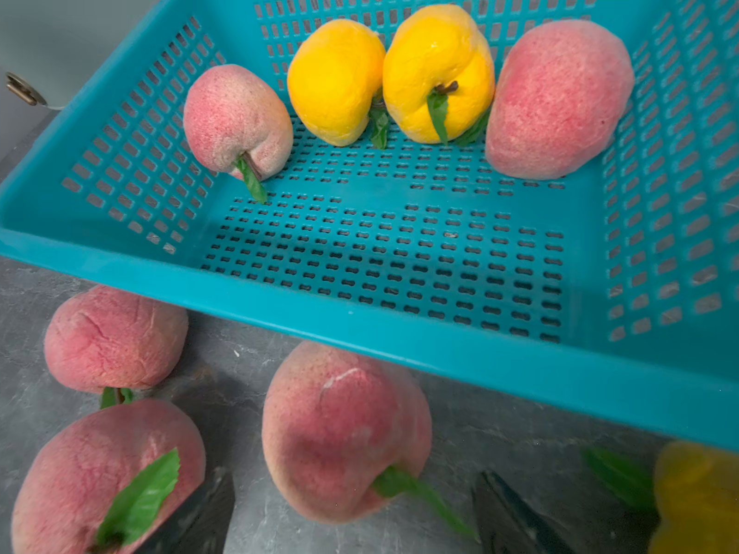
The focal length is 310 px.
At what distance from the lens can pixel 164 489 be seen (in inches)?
5.04

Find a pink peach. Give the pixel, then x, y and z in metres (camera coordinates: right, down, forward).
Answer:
(342, 422), at (-0.010, 0.048, 0.110)

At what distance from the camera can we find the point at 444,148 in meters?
0.246

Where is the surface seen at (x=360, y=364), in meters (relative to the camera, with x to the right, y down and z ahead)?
(-0.004, 0.032, 0.122)

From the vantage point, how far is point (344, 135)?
24.0 cm

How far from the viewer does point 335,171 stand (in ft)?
0.849

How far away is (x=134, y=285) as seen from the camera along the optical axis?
4.40 inches

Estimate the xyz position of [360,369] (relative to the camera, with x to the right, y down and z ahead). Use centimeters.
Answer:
(-0.4, 3.3, 12.1)

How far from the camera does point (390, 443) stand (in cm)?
11.3

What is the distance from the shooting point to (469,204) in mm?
219

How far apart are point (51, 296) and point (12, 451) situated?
12.2 cm

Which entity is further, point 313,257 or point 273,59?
point 273,59

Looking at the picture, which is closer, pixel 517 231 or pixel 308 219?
pixel 517 231

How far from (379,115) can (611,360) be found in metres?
0.234

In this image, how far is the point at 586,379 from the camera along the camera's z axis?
0.240 feet

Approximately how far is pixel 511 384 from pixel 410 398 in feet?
0.193

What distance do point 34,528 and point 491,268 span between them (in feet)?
0.806

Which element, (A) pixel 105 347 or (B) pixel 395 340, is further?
(A) pixel 105 347
